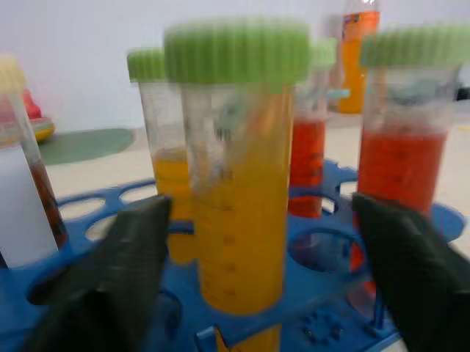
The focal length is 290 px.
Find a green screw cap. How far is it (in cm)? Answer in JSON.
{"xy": [245, 50], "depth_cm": 6.5}
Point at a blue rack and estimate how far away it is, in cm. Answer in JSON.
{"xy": [325, 322], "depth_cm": 12.9}
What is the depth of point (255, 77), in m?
0.07
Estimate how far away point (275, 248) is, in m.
0.09
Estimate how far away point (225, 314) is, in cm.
8.5
